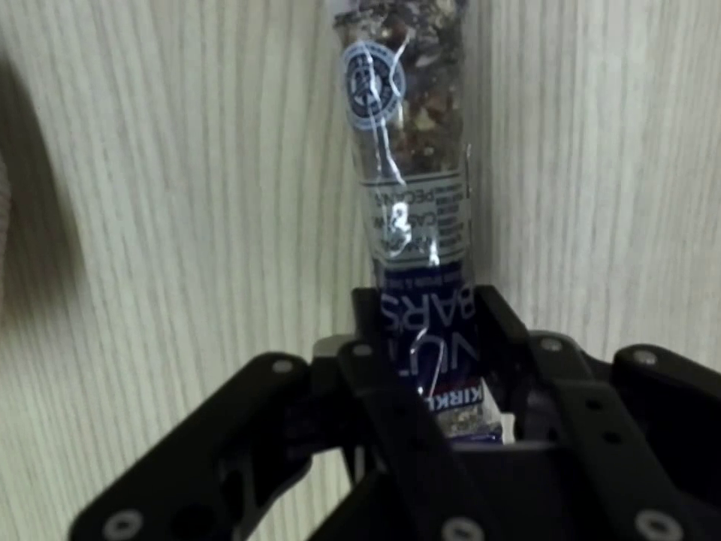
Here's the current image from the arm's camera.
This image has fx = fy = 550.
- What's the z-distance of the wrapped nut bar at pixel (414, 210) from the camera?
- About 0.146 metres
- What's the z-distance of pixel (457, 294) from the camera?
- About 0.152 metres
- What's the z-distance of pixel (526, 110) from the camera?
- About 0.178 metres
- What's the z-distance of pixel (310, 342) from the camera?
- About 0.198 metres
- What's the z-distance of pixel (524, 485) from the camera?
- About 0.090 metres
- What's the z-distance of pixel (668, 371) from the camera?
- About 0.118 metres
